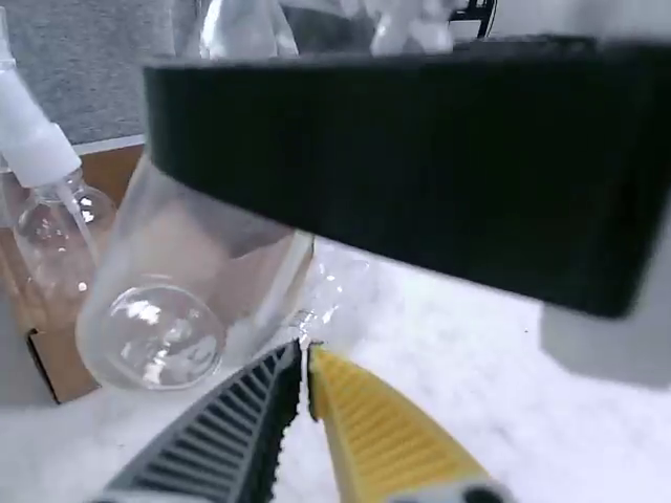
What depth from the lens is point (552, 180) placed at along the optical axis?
0.04 metres

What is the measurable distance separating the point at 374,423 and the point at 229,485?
1.27 inches

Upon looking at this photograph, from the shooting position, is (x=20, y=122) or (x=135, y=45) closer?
(x=20, y=122)

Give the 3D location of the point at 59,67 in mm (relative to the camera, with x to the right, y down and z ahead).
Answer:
(-223, -148, 380)

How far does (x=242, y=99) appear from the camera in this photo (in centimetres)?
5.5

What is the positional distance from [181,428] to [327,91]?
72mm

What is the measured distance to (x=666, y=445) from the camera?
0.24 meters

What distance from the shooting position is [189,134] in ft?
0.21

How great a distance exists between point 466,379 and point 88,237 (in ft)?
0.67

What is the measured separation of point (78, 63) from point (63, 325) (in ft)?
0.90

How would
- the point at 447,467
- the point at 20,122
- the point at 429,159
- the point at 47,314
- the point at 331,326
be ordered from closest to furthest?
the point at 429,159 < the point at 447,467 < the point at 20,122 < the point at 47,314 < the point at 331,326

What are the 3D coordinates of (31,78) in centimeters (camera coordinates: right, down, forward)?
(-24.0, -13.7, 37.2)

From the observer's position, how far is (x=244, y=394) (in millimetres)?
101

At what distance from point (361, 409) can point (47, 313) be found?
6.75 inches

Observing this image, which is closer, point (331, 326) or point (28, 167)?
point (28, 167)

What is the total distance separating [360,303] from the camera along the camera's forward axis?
1.016 ft

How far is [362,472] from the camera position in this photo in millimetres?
85

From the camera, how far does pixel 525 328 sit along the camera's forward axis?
30.3 centimetres

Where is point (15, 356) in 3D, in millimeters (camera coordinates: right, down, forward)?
(-172, 56, 254)

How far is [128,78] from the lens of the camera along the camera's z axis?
1.383 feet

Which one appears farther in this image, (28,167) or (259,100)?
(28,167)

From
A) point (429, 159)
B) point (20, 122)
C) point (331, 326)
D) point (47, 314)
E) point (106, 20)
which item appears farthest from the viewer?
point (106, 20)

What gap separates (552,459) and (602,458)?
1.03 inches
